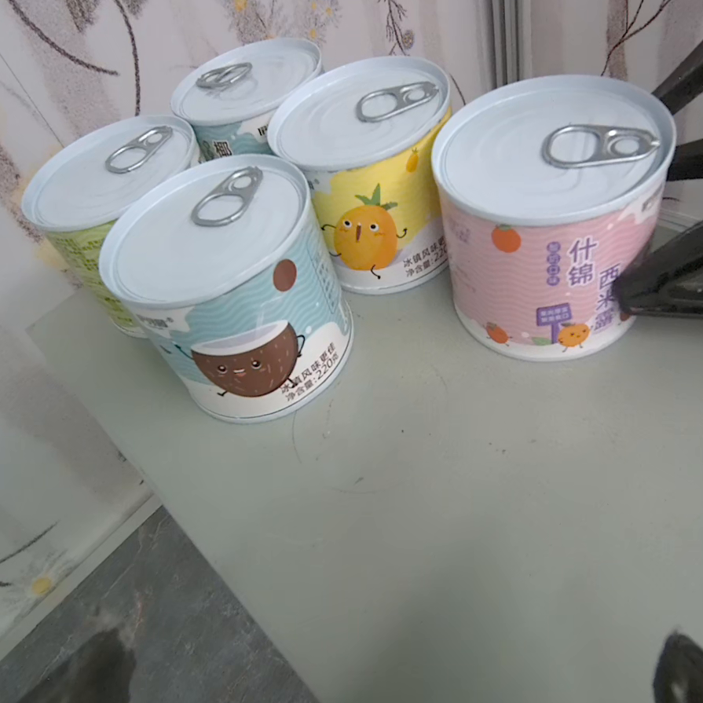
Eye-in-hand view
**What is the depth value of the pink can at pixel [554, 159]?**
164 mm

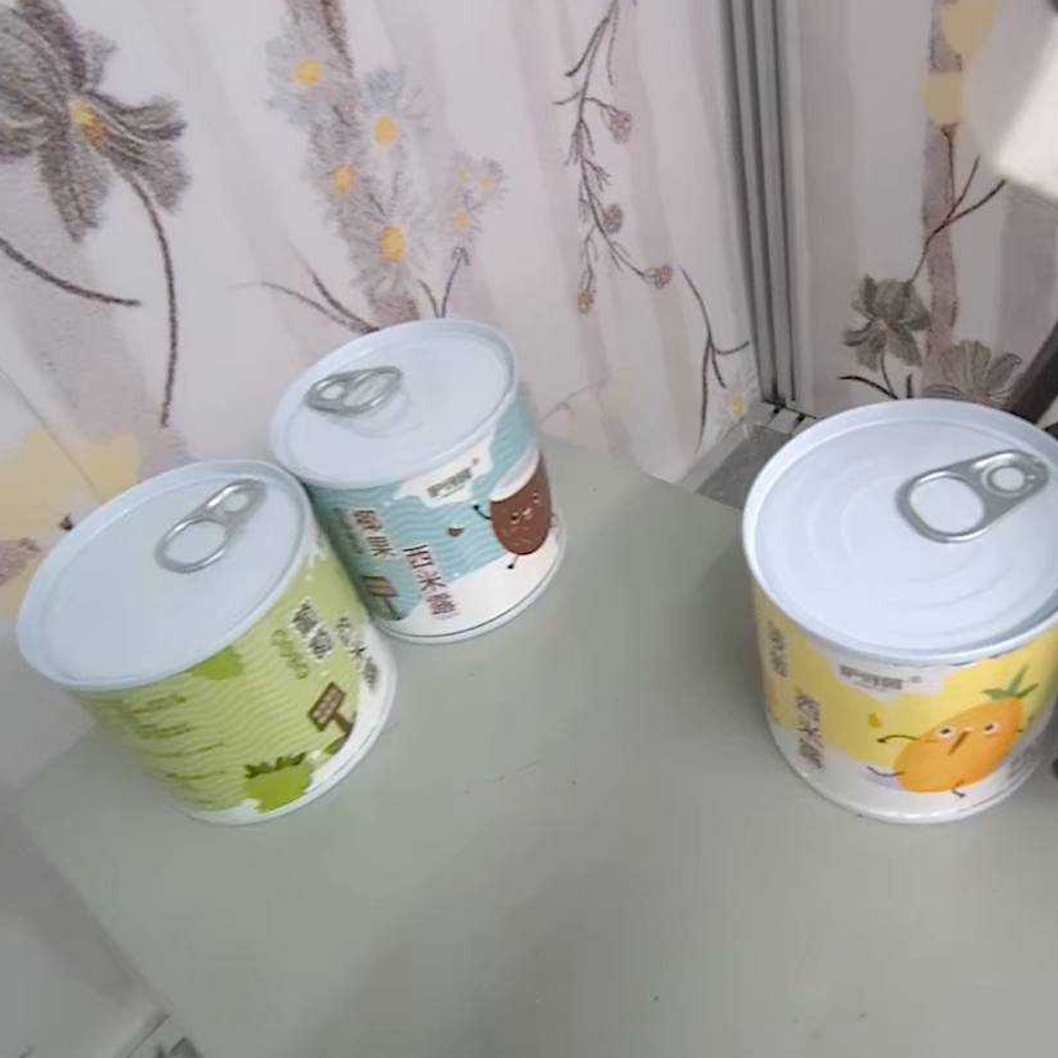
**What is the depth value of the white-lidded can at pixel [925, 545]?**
185 mm

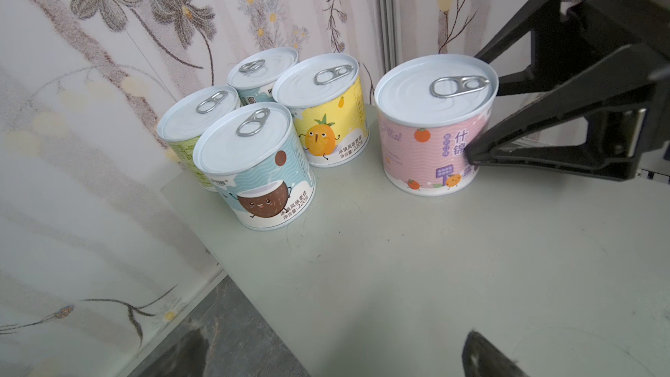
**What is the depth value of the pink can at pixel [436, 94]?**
161 mm

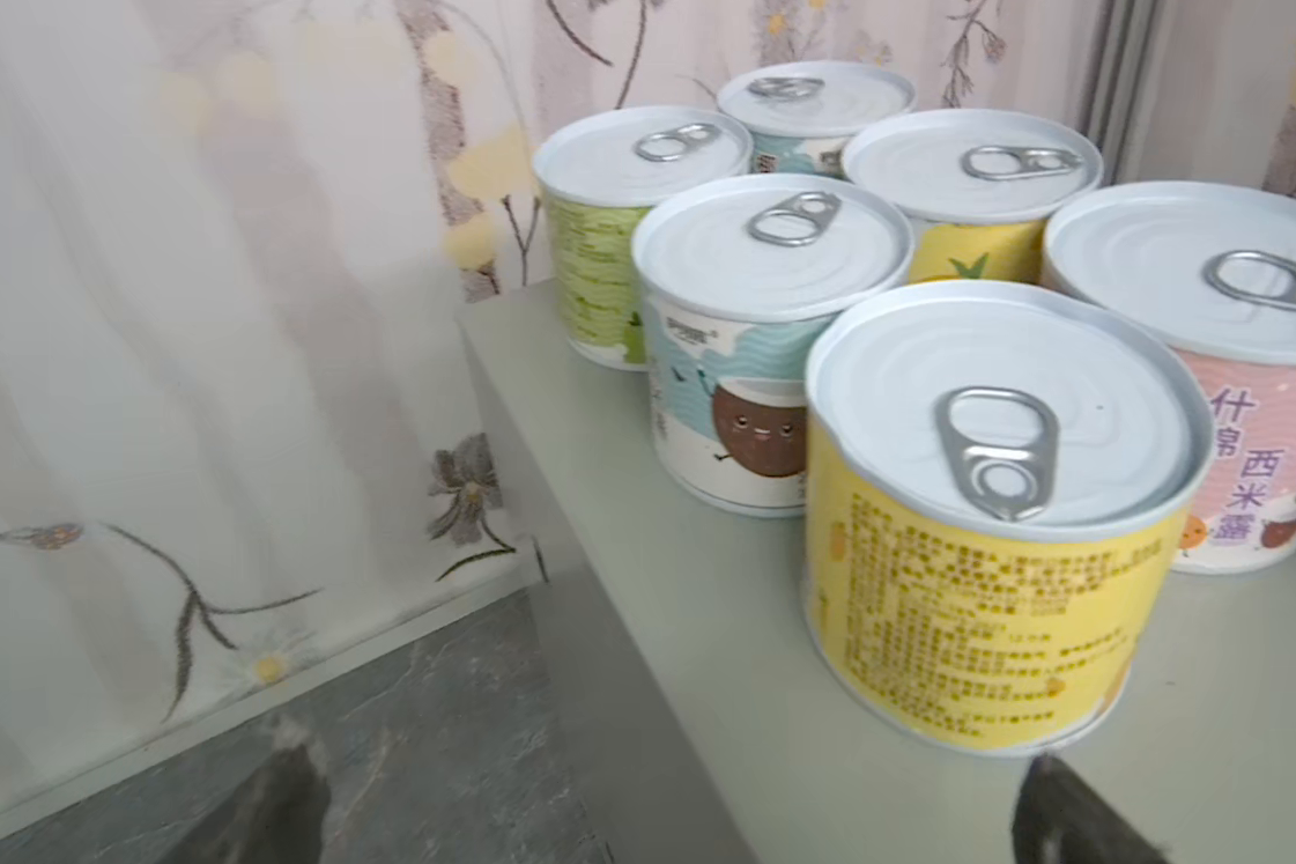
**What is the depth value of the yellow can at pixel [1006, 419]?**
150 mm

